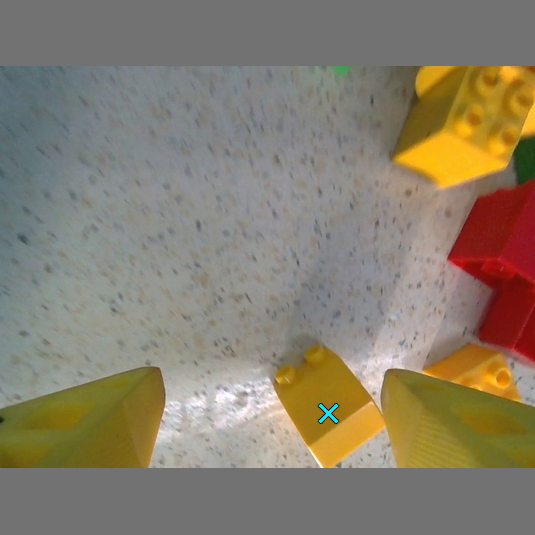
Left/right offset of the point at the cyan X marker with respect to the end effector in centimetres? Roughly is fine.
2cm to the right, approximately.

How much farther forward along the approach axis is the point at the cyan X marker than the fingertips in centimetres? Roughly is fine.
Roughly 2cm ahead of the tips.

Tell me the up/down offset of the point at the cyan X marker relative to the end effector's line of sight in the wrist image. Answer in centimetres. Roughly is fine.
Go 4cm down.

